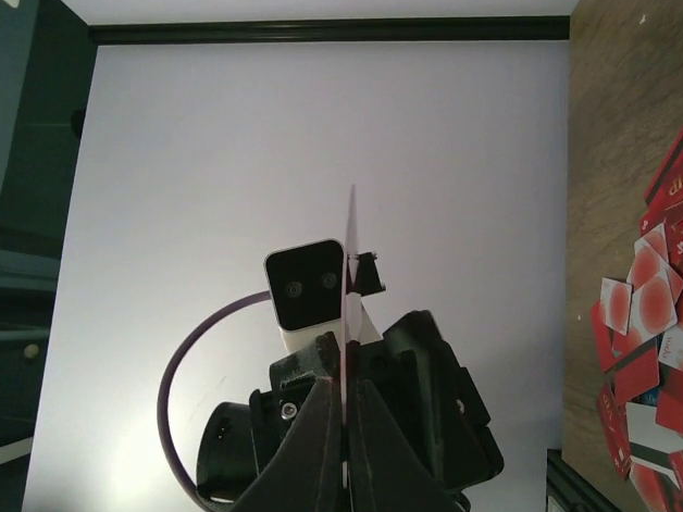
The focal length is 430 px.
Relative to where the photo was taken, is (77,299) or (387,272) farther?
(77,299)

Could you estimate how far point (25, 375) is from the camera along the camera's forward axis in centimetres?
200.6

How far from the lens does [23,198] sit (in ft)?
6.708

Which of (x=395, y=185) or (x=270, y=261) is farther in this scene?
(x=395, y=185)

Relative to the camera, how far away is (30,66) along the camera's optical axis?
208.1 centimetres

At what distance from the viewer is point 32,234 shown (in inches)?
81.30

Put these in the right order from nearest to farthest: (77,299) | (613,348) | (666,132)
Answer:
(666,132) < (613,348) < (77,299)

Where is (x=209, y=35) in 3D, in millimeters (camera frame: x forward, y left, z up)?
(840, 265, 443)

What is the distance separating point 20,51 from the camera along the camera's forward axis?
2.037 meters

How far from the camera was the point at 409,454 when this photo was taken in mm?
63

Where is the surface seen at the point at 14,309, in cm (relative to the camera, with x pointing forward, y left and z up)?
(199.4, 156.5, -25.5)

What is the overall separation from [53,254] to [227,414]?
233.5 centimetres

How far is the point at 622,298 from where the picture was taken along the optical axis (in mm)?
463

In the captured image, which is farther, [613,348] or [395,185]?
[395,185]

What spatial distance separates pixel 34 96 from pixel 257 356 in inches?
85.09

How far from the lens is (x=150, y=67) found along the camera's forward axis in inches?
34.35

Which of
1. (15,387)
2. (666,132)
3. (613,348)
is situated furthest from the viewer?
(15,387)

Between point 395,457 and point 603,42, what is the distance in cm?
69.3

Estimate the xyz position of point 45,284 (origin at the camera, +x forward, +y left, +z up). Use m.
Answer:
(2.093, 1.488, -0.142)

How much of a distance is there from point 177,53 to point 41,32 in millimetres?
1871

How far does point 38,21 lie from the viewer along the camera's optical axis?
211.5cm

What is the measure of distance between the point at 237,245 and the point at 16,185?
1.884 m

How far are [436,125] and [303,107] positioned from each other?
254 mm
